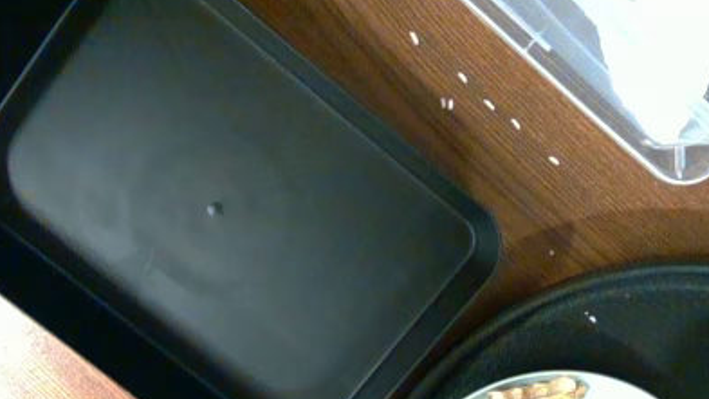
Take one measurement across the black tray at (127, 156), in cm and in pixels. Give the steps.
Actual size ≈ 19.4 cm
Opposite edges: (72, 346), (296, 53)
Size in pixels = √((296 - 72)² + (346 - 53)²) = 369 px
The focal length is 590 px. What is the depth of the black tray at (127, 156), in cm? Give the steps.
Depth = focal length × actual size / size in pixels = 590 × 19.4 / 369 = 31.0 cm
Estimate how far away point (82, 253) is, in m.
0.330
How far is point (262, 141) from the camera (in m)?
0.321
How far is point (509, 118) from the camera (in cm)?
31.9
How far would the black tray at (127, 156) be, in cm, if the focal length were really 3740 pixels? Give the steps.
Depth = focal length × actual size / size in pixels = 3740 × 19.4 / 369 = 196.6 cm
